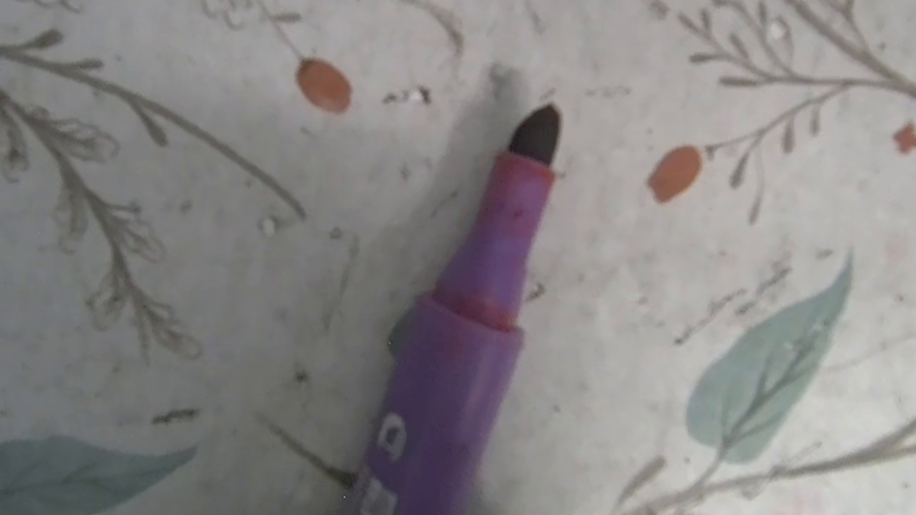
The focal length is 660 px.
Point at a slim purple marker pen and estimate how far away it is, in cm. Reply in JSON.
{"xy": [458, 352], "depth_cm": 7.9}
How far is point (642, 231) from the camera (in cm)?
9.1
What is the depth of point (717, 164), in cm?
9.0
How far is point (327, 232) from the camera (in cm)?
9.1
